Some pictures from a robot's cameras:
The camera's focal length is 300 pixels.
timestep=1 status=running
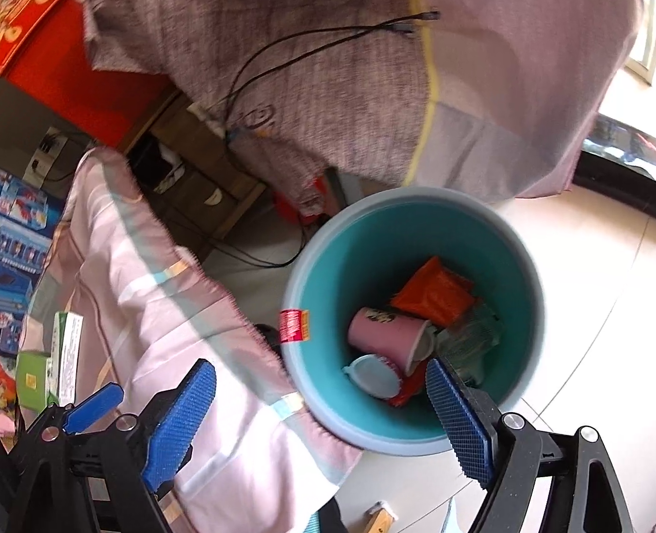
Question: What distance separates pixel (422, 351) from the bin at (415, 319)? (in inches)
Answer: 1.5 in

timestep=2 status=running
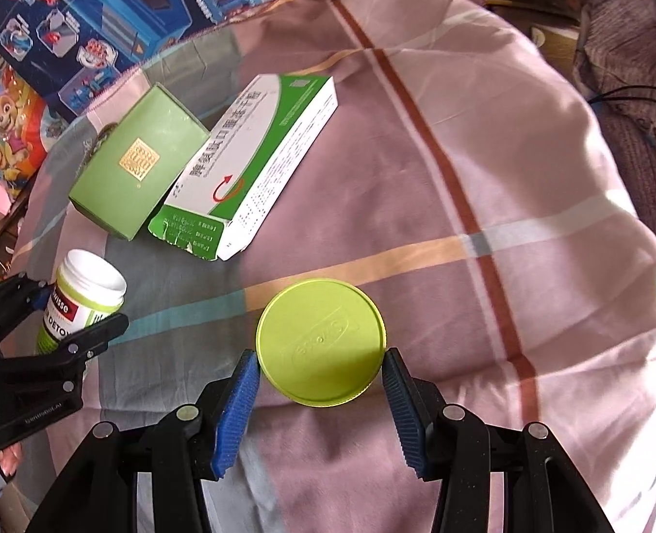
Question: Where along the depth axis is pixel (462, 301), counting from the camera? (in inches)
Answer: 5.7 in

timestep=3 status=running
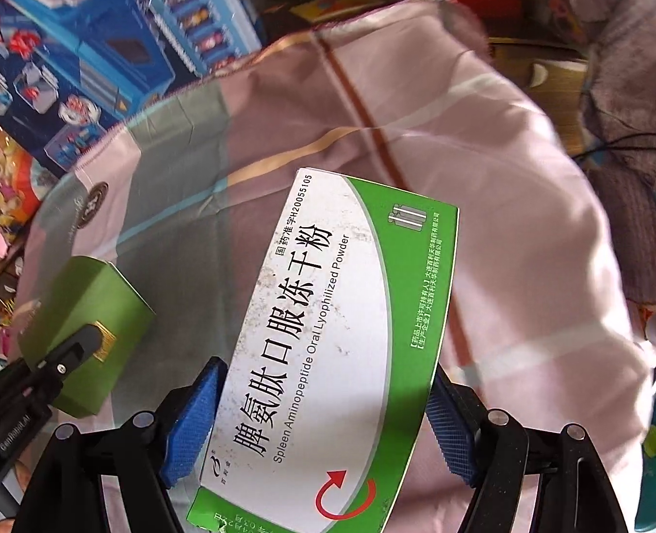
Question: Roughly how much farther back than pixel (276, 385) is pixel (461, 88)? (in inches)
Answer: 3.9 in

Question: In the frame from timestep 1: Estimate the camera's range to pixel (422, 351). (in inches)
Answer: 12.8 in

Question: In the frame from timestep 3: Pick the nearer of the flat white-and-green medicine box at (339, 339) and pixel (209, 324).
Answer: the flat white-and-green medicine box at (339, 339)

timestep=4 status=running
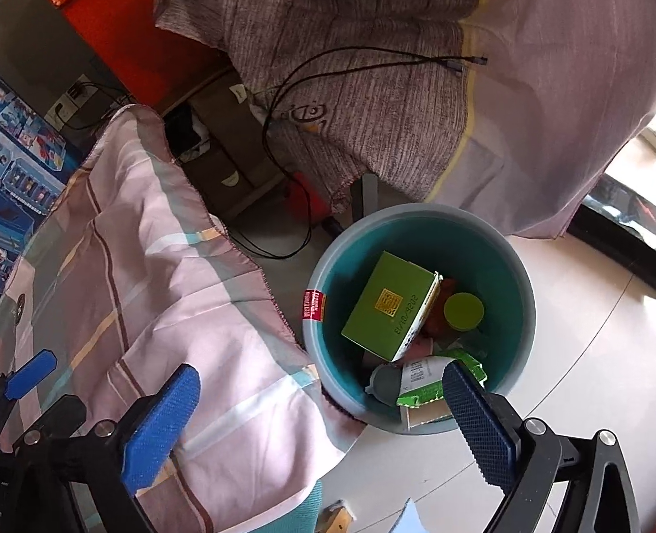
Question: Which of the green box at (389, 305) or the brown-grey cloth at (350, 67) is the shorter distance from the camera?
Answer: the green box

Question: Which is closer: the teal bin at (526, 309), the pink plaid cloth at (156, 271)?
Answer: the teal bin

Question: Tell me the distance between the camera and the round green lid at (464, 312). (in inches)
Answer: 14.2 in

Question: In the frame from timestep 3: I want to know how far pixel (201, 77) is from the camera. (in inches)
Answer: 12.0 in

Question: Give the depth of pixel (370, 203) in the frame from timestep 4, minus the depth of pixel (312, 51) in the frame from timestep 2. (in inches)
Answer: 11.8 in

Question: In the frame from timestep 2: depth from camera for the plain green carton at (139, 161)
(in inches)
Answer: 6.4 in

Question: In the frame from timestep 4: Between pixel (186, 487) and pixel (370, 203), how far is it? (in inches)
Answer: 20.7 in

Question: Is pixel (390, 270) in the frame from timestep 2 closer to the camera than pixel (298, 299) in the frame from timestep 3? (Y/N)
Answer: N

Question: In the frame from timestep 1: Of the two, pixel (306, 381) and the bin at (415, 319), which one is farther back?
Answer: the bin at (415, 319)

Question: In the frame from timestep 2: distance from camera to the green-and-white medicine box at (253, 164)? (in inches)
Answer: 6.8 in

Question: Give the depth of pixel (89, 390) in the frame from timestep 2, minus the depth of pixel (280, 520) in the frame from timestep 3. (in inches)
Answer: 4.2 in

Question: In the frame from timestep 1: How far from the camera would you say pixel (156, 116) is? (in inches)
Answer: 17.9 in

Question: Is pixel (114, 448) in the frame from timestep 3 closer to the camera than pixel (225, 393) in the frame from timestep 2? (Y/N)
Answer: Y

